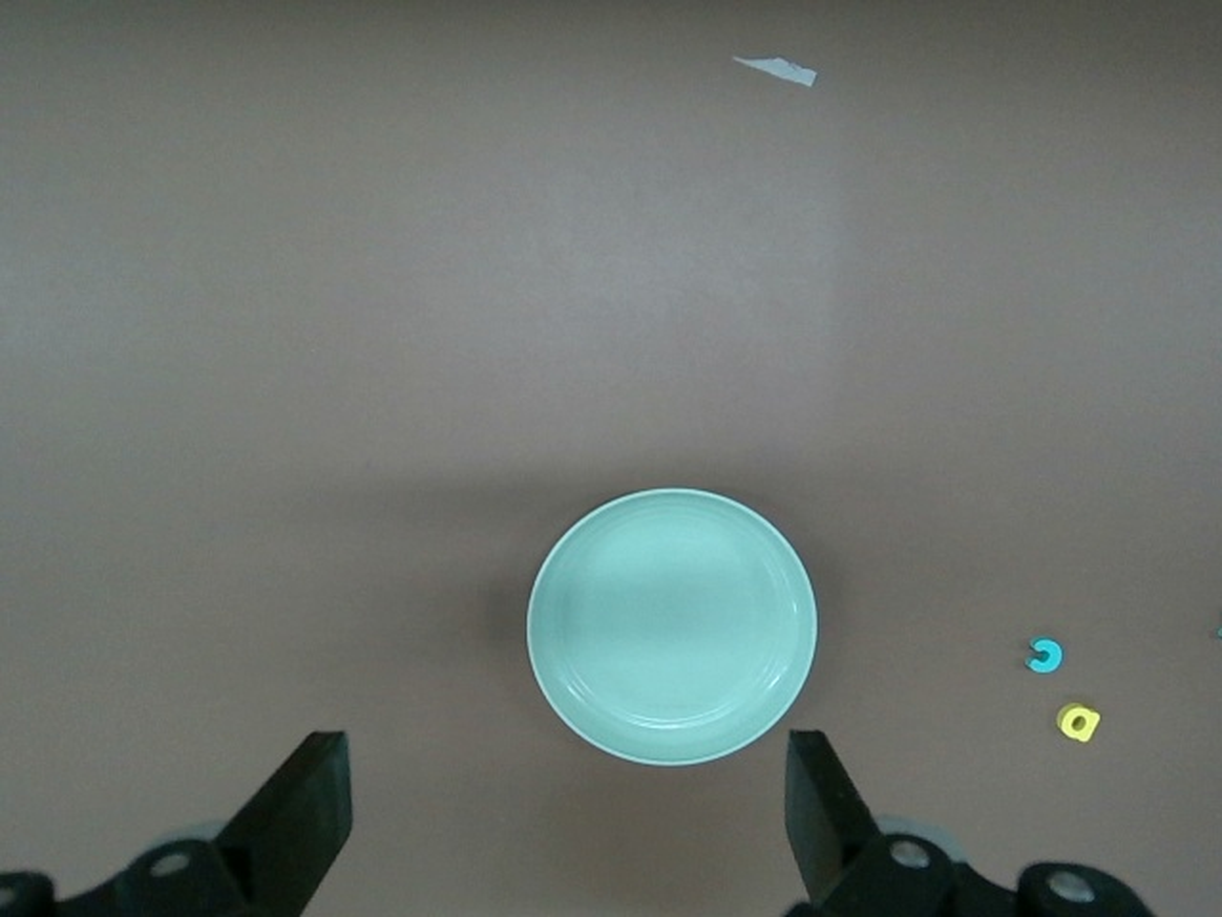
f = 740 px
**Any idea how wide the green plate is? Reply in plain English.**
The true width of the green plate is 19.6 centimetres.

